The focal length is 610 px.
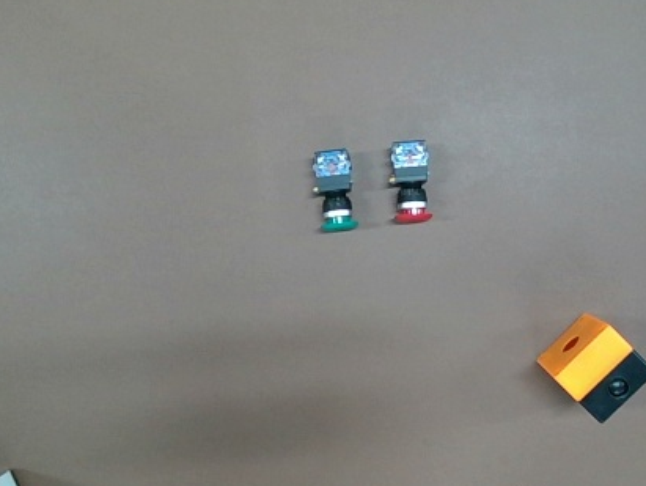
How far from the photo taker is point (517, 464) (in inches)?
24.63

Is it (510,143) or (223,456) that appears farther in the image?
(223,456)

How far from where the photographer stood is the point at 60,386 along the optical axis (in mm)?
679

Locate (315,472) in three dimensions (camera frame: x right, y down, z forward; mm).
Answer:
(-9, 251, 651)

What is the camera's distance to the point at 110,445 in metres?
0.68

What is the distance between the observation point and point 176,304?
2.165ft

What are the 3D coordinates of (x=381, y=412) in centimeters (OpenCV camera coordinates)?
(6.2, 18.2, 64.0)

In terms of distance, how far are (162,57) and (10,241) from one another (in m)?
0.26

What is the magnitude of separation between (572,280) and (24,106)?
23.59 inches

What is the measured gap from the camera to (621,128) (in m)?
0.60

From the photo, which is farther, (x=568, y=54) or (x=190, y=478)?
(x=190, y=478)

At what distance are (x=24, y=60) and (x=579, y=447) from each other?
711 mm

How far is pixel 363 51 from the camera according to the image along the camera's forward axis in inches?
24.61

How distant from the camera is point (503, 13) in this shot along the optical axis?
60.7 cm

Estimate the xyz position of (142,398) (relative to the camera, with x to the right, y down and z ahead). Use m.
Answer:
(-0.196, 0.170, 0.669)

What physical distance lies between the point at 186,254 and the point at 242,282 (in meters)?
0.07

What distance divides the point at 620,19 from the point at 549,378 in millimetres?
370

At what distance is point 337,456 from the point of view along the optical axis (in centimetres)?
64.8

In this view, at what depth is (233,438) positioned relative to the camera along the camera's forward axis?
2.164 feet

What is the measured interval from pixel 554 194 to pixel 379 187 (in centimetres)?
17.9
